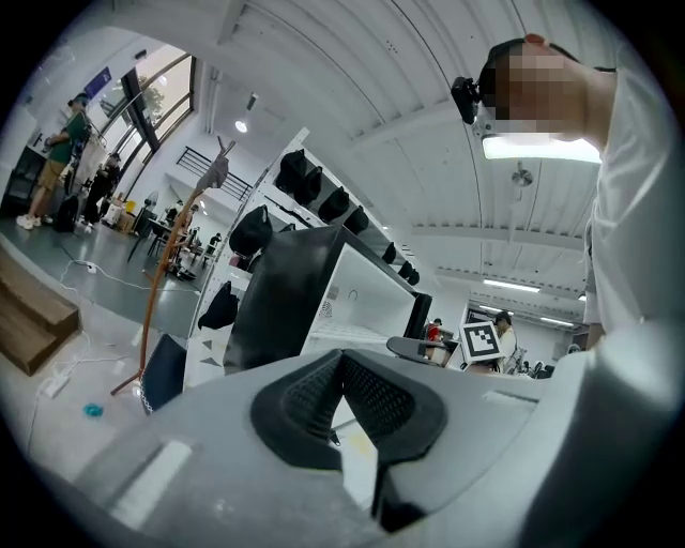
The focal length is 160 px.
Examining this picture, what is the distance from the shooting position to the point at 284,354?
22.4cm

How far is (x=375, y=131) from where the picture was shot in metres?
1.376

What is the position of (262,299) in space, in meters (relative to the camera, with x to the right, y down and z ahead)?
(-0.182, 0.067, 0.352)

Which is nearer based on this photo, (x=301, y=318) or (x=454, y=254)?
(x=301, y=318)

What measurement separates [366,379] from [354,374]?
0.039 ft

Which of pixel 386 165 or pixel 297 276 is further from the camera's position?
pixel 386 165

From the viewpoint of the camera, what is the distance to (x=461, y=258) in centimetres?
319.4

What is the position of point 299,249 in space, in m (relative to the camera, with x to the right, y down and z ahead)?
(-0.083, -0.041, 0.314)

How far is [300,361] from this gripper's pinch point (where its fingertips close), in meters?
0.039

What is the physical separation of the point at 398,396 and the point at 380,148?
2236 millimetres

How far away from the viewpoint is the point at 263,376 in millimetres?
68

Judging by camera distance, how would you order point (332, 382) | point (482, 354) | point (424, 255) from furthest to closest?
point (424, 255) > point (482, 354) > point (332, 382)

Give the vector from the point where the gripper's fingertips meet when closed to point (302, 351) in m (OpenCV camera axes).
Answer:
(-0.068, 0.073, 0.122)

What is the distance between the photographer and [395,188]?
221.9 cm

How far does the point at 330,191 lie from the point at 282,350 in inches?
42.84

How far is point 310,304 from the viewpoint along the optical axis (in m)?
0.235

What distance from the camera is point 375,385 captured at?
0.074 m

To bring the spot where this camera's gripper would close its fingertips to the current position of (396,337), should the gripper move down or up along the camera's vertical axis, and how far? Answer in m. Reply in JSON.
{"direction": "down", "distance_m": 0.071}

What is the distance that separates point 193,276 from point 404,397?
153.20 inches

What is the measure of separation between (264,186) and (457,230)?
9.501ft

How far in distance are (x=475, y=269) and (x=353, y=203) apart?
3.872m

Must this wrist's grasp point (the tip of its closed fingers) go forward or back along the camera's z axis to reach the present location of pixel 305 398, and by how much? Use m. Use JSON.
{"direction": "back", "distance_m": 0.043}

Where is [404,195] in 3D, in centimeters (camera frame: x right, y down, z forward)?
(98.4, -117.3, 228.5)

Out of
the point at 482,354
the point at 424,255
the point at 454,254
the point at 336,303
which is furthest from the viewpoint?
the point at 424,255

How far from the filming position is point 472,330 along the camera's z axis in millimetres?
212

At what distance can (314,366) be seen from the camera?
82 mm

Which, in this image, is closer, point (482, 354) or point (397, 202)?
point (482, 354)
